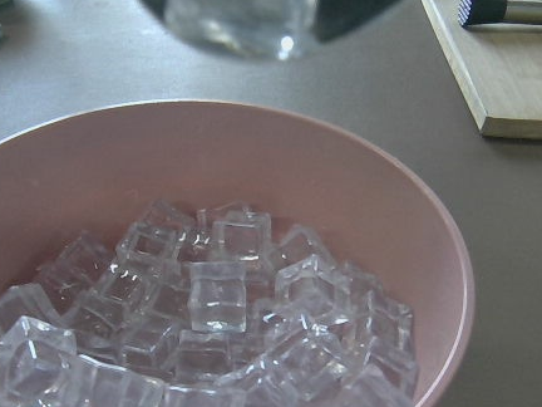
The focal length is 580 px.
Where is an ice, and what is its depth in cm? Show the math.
Pixel: (218, 303)
Edges: (190, 296), (245, 296)
Apparent size = 245 - 190 = 55 px
Physical size ~ 2.3 cm
Distance = focal length * physical size / apparent size = 580 * 2.3 / 55 = 24.3 cm
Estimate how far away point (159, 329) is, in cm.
24.2
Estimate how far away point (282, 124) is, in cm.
26.4
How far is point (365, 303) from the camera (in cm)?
22.8
